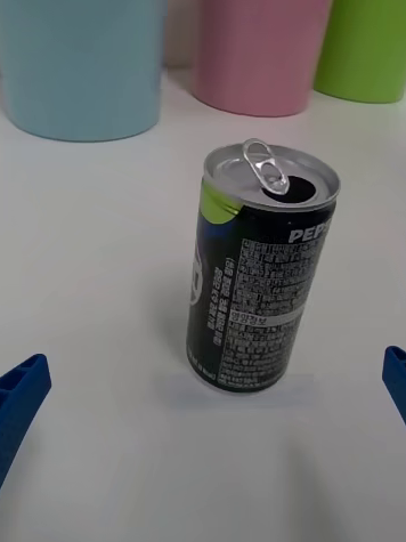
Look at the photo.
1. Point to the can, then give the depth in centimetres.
column 258, row 283, 17.0 centimeters
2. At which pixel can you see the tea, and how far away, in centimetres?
I'd need a view that shows the tea, and this one doesn't.
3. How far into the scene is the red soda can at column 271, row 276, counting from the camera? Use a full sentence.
I can't answer that: there isn't a red soda can in the photo.
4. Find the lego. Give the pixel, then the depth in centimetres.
The camera can't see the lego from here.
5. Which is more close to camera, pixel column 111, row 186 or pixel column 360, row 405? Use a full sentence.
Out of pixel column 111, row 186 and pixel column 360, row 405, closest to the camera is pixel column 360, row 405.
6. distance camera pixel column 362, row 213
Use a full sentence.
From where the picture was taken, pixel column 362, row 213 is about 35.0 centimeters away.
